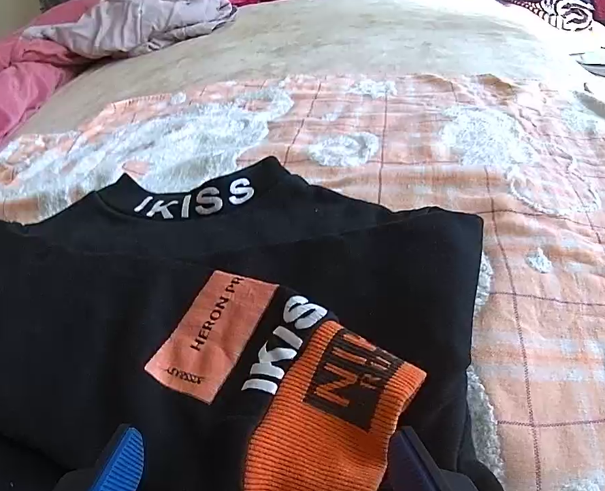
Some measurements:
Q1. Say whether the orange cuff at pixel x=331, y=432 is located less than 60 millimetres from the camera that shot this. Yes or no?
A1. no

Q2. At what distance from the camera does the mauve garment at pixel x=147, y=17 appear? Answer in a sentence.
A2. The z-distance from the camera to the mauve garment at pixel x=147, y=17 is 919 millimetres.

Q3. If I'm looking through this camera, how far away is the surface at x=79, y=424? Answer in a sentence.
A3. The surface at x=79, y=424 is at a depth of 159 millimetres.

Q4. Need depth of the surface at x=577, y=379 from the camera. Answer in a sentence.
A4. The distance between the lens and the surface at x=577, y=379 is 166 millimetres.

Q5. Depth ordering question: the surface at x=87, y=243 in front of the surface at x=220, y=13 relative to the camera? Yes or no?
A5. yes

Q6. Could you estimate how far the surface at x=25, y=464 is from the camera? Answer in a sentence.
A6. Along the camera's viewing axis, the surface at x=25, y=464 is 152 millimetres out.

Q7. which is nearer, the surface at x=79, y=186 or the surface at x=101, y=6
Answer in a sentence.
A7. Of the two, the surface at x=79, y=186 and the surface at x=101, y=6, the one nearest the camera is the surface at x=79, y=186.

